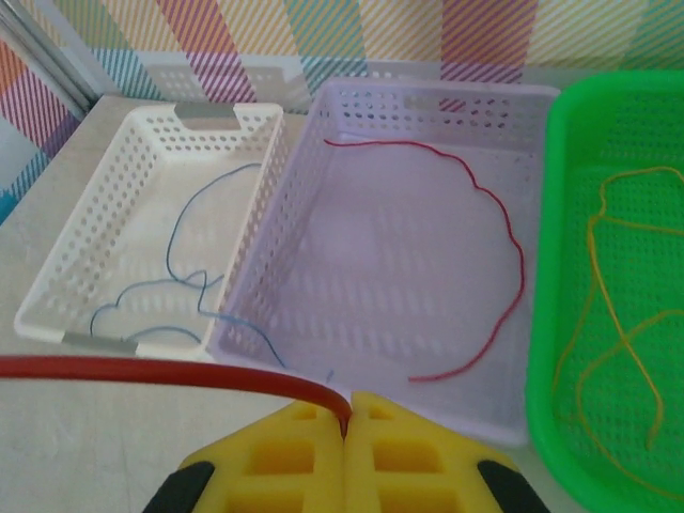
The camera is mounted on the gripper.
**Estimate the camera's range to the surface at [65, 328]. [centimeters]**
I'd say 44.6 cm.

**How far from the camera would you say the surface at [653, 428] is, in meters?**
0.324 m from the camera.

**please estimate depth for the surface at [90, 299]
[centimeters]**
Roughly 48.0 cm from the viewpoint.

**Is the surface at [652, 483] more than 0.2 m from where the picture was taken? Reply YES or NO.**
YES

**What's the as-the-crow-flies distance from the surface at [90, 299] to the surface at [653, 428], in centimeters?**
Estimated: 55.9 cm.

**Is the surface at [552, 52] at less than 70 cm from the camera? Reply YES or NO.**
YES

